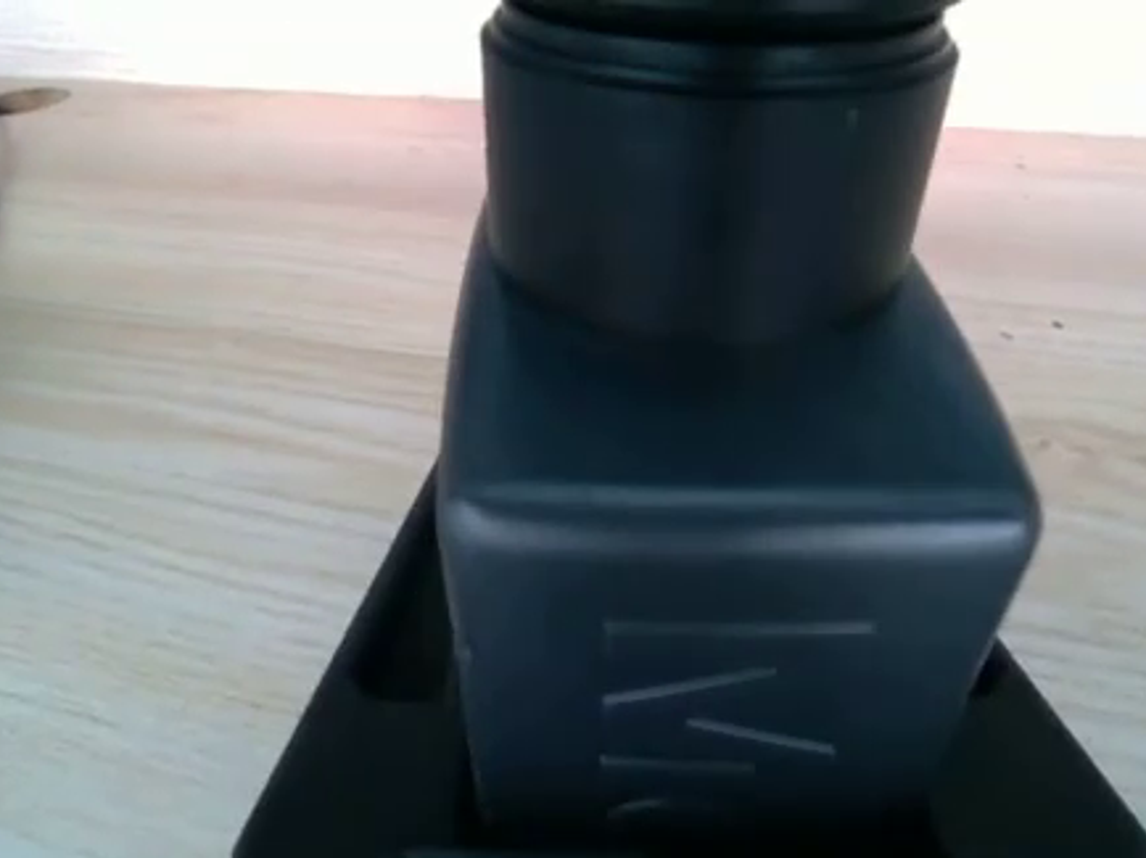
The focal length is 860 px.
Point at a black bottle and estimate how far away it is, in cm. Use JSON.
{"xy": [740, 500], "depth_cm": 5.3}
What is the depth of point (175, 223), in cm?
30.2
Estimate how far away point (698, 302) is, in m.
0.061
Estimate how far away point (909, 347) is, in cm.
6.4
